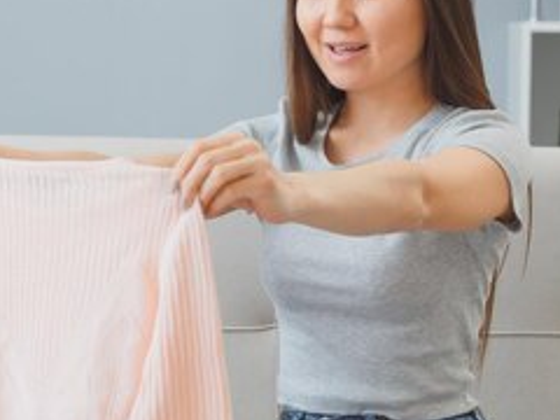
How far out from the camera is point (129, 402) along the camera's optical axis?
5.94 feet

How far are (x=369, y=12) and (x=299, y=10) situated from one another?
0.11m

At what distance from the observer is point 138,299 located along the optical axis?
1810mm

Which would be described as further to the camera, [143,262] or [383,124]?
[383,124]

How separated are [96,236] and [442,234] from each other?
1.41 feet

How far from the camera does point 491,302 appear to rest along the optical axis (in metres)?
2.21

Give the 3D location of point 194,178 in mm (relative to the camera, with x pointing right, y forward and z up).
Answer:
(-76, 1735, 28)

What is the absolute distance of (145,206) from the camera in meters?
1.80

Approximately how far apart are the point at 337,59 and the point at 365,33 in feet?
0.14

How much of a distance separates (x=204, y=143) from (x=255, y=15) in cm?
262

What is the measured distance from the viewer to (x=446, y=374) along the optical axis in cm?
210

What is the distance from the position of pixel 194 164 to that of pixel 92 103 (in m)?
2.66

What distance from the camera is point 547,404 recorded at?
2.58 m

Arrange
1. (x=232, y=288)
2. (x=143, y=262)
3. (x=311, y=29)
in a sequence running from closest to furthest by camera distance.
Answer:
(x=143, y=262), (x=311, y=29), (x=232, y=288)

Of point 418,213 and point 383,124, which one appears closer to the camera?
point 418,213

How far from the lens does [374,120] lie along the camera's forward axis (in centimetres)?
220

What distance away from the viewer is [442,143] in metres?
2.06

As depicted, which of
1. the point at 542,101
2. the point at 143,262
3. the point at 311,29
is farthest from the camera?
the point at 542,101

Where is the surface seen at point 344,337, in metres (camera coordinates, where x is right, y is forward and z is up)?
(0.07, 2.10, -0.14)

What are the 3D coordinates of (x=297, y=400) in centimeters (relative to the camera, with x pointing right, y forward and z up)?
(2, 213, -21)

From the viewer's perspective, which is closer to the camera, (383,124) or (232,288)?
(383,124)

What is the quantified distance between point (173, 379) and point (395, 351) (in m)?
0.38

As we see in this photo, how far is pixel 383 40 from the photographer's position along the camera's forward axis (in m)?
2.11
